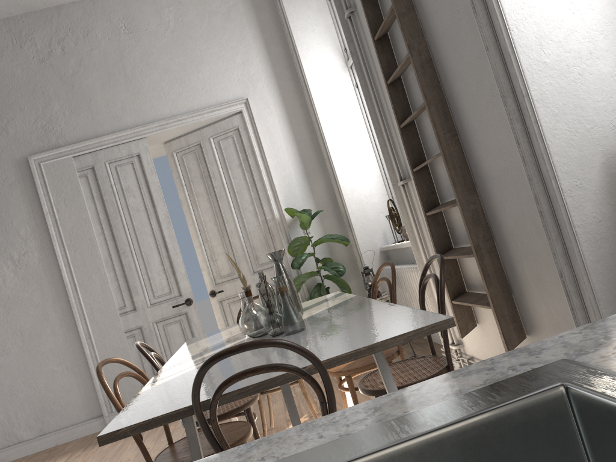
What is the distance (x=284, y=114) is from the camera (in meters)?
5.90

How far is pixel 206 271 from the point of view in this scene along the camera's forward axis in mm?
6087

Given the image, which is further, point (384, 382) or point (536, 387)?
point (384, 382)

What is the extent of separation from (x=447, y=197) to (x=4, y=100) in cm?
493

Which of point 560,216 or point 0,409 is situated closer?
point 560,216

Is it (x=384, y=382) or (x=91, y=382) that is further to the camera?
(x=91, y=382)

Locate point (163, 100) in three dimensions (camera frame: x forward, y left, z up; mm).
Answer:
(5776, 1560, 1466)

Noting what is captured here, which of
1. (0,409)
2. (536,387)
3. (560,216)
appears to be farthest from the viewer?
(0,409)

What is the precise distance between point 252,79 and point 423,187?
3477 millimetres

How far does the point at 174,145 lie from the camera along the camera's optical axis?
612cm

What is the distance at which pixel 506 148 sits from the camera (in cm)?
217

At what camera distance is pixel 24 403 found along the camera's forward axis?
542 centimetres

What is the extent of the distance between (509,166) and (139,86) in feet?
15.2

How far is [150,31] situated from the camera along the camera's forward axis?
19.1ft

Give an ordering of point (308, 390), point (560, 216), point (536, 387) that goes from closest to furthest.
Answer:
point (536, 387) < point (560, 216) < point (308, 390)

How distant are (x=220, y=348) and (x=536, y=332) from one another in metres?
1.48

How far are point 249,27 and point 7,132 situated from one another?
280 centimetres

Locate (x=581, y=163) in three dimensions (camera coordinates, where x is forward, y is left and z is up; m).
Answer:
(1.91, -0.98, 0.26)

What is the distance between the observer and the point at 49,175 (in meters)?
5.59

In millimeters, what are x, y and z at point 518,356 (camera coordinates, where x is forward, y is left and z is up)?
(488, -192, -111)

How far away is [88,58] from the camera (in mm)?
5720

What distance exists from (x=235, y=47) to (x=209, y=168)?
1.37m

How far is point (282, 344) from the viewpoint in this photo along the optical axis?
1.44 m
